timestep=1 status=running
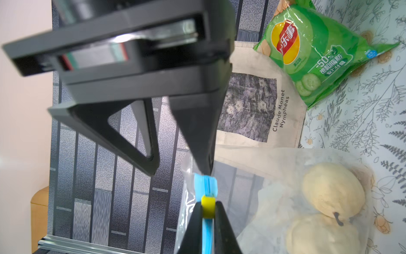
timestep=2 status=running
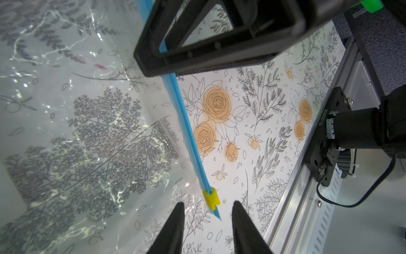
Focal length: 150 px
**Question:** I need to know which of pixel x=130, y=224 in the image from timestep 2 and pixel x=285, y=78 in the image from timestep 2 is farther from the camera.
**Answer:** pixel x=285, y=78 in the image from timestep 2

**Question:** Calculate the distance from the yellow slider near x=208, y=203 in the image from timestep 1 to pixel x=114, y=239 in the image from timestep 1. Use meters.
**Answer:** 0.859 m

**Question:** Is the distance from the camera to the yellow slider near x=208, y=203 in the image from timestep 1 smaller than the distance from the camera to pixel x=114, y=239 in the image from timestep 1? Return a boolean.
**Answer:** true

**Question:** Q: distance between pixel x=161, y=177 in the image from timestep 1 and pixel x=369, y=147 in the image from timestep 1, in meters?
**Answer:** 0.637 m

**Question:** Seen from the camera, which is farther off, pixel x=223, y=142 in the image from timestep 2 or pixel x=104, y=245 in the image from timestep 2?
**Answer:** pixel x=223, y=142 in the image from timestep 2

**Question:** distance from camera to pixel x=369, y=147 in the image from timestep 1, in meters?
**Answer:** 0.213 m

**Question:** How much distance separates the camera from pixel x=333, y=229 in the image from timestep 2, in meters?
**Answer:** 0.252 m

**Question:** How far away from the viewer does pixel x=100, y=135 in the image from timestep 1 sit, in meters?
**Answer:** 0.089 m

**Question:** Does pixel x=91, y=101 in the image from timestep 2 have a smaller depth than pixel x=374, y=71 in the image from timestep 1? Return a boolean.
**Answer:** true

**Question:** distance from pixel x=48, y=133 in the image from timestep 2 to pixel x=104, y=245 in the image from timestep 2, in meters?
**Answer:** 0.085 m

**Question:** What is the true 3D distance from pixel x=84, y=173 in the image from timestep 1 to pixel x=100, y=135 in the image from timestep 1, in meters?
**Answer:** 0.762 m

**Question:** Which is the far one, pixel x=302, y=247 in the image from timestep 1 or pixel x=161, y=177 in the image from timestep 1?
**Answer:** pixel x=161, y=177 in the image from timestep 1

